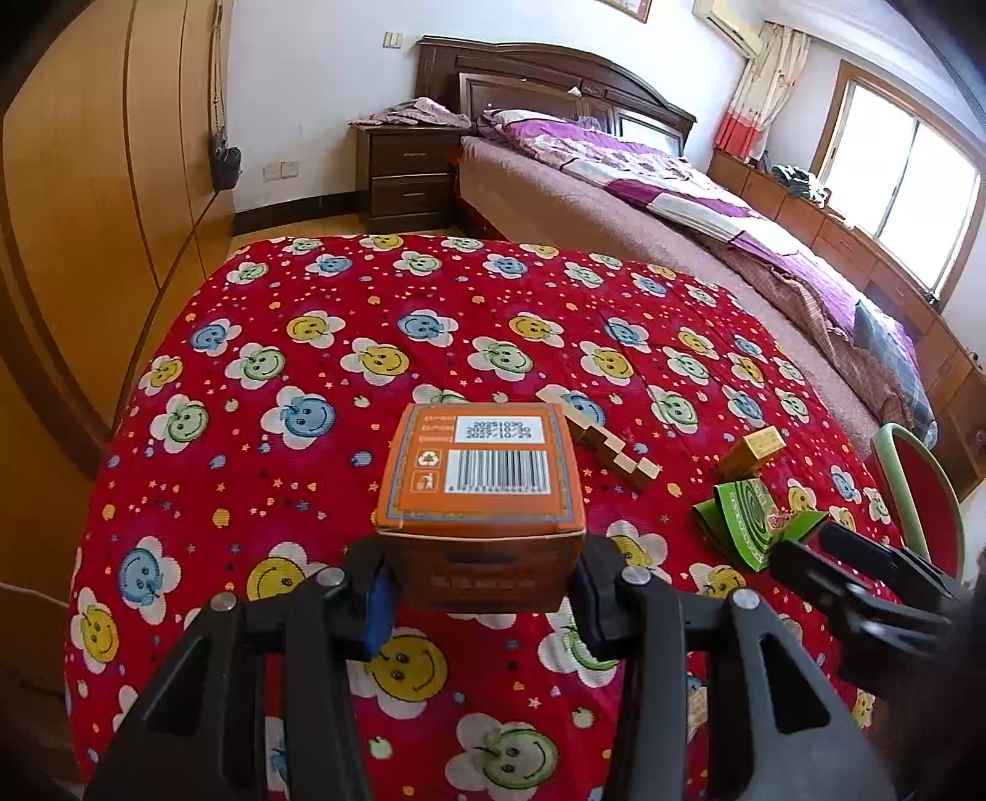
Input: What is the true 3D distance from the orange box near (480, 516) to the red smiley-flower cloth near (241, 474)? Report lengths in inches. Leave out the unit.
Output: 5.3
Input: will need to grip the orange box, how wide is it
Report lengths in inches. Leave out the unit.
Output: 1.7
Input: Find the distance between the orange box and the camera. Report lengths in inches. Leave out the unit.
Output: 2.9
